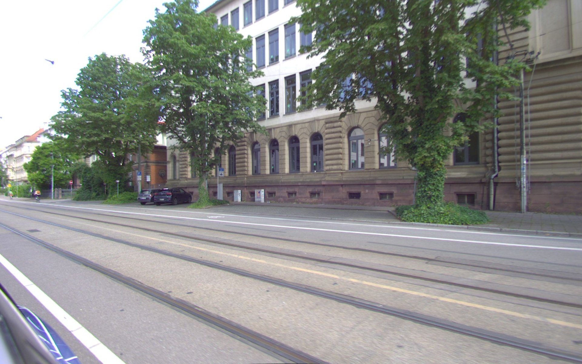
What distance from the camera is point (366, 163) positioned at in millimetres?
25069

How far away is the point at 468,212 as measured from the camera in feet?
42.5

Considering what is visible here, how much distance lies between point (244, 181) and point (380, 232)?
19.4 metres

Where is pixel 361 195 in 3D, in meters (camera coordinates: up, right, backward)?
(-0.94, 5.01, -20.30)

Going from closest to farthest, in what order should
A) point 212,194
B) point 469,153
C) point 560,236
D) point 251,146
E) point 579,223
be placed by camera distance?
point 560,236
point 579,223
point 469,153
point 251,146
point 212,194

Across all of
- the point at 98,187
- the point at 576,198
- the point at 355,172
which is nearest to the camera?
the point at 576,198

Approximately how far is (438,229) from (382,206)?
29.1ft

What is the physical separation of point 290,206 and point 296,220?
8.51m

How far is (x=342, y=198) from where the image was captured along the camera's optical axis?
2114 cm

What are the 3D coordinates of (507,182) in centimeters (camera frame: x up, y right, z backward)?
(-8, 1101, -1503)

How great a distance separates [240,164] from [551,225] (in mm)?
22510

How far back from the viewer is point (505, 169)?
49.9 ft

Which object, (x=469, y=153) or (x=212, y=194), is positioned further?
(x=212, y=194)

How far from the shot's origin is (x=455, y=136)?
12.0m

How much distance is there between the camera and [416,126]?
12669 millimetres

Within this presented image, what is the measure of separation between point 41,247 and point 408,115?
1339cm

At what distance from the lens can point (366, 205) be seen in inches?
788

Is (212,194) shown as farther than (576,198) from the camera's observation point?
Yes

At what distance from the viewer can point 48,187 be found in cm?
5402

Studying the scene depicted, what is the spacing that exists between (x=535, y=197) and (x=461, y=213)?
17.9 ft

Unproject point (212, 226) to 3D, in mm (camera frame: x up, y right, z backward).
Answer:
(-1710, -2863, -11716)

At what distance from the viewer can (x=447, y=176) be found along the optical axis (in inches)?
486

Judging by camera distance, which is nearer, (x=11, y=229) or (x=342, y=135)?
(x=11, y=229)
